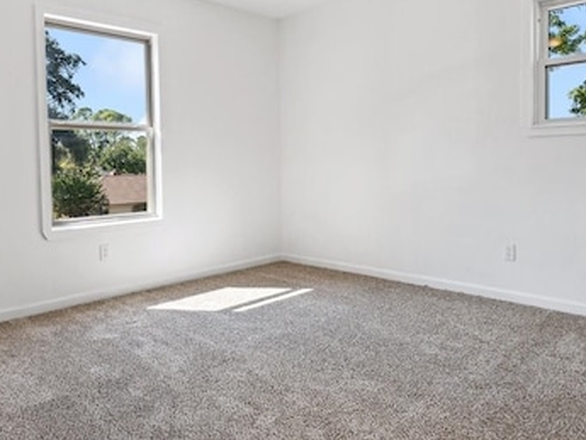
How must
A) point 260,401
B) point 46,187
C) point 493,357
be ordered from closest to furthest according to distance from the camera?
point 260,401, point 493,357, point 46,187

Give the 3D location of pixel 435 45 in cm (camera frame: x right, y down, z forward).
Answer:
(112, -139, 389)

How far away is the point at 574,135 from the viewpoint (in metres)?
3.31

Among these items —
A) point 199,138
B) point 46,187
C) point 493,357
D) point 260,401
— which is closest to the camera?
point 260,401

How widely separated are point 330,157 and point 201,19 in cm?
174

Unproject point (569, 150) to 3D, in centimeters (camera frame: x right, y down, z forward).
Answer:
(183, -47, 335)

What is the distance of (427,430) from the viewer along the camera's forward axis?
202 centimetres

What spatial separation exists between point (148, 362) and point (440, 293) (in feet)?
7.50

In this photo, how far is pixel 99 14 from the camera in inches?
143

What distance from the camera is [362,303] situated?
370 cm

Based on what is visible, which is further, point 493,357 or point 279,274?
point 279,274

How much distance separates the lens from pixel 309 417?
212 centimetres

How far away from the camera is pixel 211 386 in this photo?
239 centimetres

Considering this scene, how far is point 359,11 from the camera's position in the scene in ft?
14.2

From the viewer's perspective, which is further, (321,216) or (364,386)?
(321,216)

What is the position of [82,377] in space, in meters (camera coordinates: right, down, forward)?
(-1.04, 0.76, 2.48)

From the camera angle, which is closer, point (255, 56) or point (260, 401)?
point (260, 401)

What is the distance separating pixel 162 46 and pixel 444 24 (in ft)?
7.55

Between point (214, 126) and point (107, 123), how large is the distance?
1.02m

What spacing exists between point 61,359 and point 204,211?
6.76ft

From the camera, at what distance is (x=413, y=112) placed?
410 cm

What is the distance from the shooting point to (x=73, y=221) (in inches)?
147

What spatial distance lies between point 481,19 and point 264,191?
8.26ft
